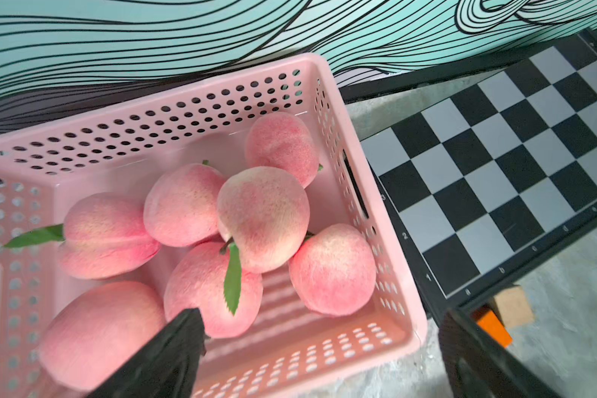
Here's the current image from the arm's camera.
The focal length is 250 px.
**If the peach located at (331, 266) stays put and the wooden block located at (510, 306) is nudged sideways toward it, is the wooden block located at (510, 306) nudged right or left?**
Left

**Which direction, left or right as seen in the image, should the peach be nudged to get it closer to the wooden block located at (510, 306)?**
Right

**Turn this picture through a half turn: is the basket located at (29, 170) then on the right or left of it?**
Right

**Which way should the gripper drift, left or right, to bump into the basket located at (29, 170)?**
Left

